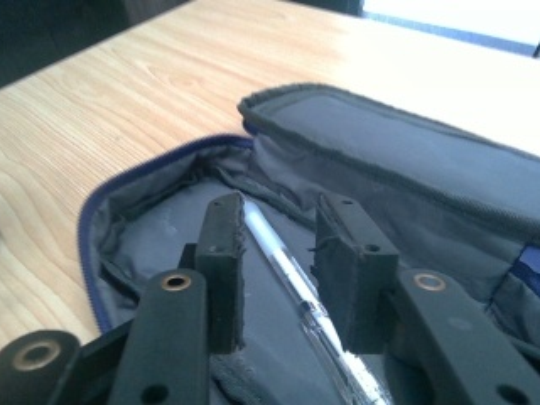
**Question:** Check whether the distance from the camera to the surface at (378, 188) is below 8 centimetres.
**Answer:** No

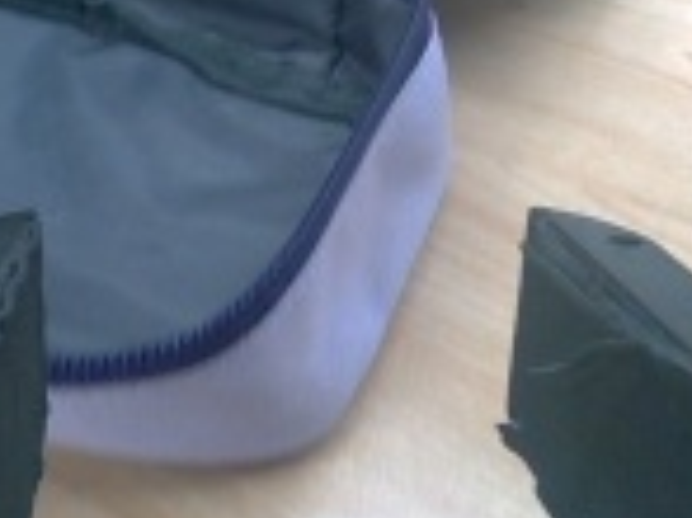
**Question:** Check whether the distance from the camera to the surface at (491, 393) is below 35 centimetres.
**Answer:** Yes

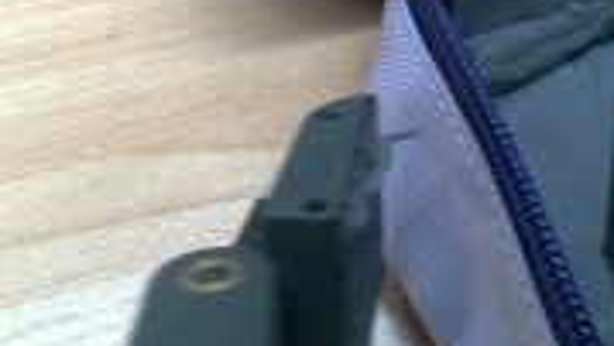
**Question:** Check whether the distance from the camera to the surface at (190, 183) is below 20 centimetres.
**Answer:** Yes

